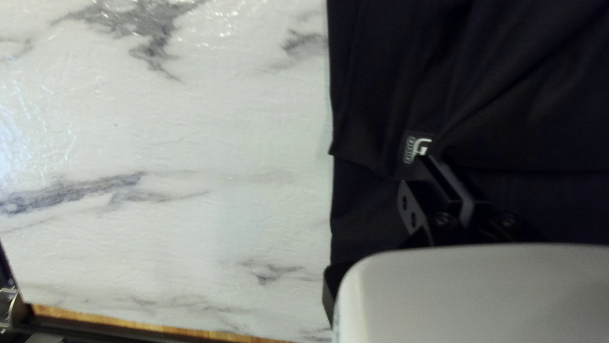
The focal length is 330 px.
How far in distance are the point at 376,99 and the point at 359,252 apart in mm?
103

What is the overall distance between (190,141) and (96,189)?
0.09 m

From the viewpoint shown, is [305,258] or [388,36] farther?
[305,258]

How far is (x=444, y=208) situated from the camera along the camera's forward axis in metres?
0.12

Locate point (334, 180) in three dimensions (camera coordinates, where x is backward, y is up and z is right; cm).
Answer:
(-21.7, -0.5, 2.6)

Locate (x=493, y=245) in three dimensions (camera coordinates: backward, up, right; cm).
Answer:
(-8.2, -1.8, 4.9)

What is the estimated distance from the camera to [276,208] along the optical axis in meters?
0.24

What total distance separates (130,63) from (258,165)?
0.334ft

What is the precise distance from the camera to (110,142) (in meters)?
0.23

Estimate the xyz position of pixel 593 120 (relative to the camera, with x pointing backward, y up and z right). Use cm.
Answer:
(-17.6, 2.8, 15.8)

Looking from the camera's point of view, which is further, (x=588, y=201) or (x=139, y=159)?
(x=139, y=159)

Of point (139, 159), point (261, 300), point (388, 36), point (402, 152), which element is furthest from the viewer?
point (261, 300)

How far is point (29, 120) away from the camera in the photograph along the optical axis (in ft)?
0.76

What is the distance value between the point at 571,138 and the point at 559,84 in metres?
0.03

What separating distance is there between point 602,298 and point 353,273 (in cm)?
4.9

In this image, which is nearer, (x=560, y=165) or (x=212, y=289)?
(x=560, y=165)

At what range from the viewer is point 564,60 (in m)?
0.17

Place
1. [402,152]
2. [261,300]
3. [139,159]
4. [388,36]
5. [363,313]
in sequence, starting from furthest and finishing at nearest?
[261,300] → [139,159] → [402,152] → [388,36] → [363,313]

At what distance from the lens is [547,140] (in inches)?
7.20

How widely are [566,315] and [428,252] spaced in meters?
0.03

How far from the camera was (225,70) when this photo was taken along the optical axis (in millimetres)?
203

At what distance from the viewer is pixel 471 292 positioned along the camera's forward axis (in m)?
0.07

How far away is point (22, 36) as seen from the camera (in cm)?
20.9
